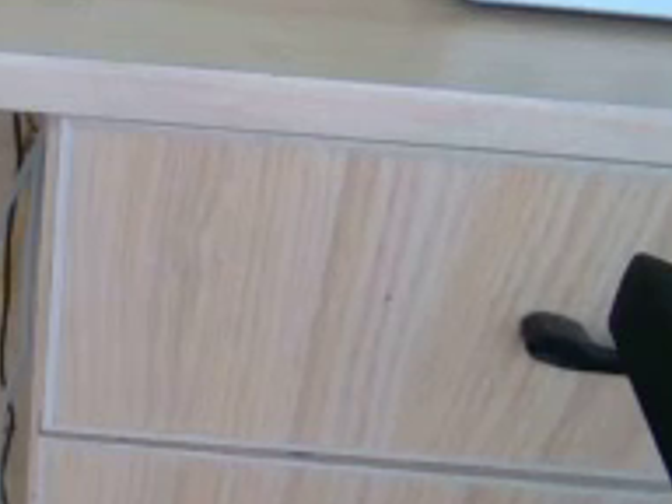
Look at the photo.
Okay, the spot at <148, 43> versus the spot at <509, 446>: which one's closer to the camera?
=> The spot at <148, 43>
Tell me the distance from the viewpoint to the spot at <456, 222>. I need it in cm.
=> About 39.4 cm
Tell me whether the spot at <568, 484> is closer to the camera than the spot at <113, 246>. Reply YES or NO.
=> NO
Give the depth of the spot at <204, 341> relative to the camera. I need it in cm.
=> About 41.1 cm
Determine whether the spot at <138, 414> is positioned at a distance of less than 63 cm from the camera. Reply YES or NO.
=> YES
